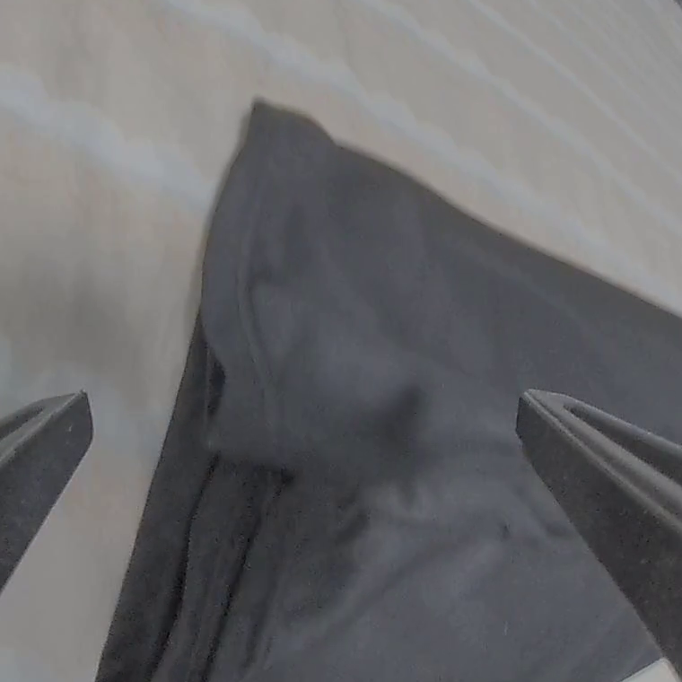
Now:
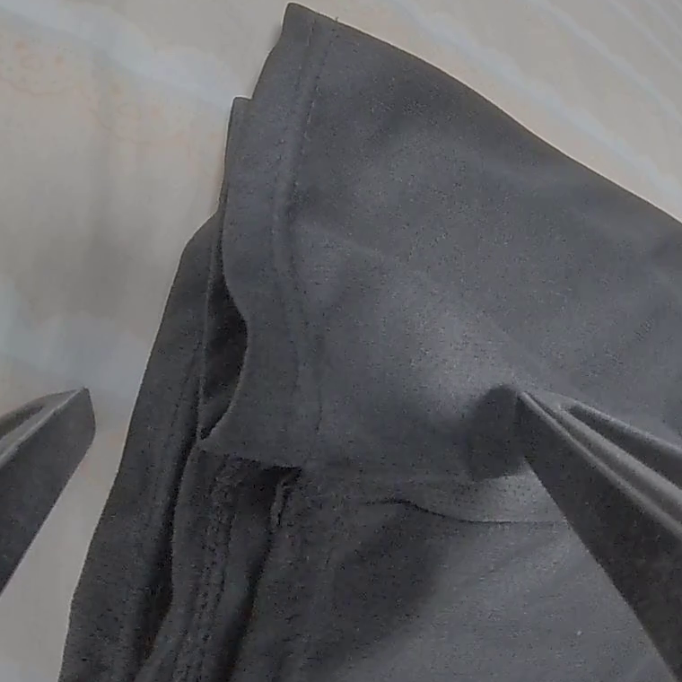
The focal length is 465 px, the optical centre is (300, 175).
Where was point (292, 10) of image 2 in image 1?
[255, 110]
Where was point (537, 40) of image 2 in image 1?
[474, 113]
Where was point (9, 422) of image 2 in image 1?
on the gripper
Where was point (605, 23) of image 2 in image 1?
[546, 88]
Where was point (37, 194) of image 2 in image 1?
[29, 269]
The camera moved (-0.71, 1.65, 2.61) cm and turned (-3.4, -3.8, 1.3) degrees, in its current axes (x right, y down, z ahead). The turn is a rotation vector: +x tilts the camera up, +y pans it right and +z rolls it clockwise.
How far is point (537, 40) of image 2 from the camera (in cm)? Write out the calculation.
Match in image 1: (474, 113)
Lens distortion: too large to triangulate
Estimated depth ~ 21.8 cm
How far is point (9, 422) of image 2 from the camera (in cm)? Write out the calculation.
Match in image 1: it moves with the camera, so can't triangulate
Estimated depth ~ 6.8 cm
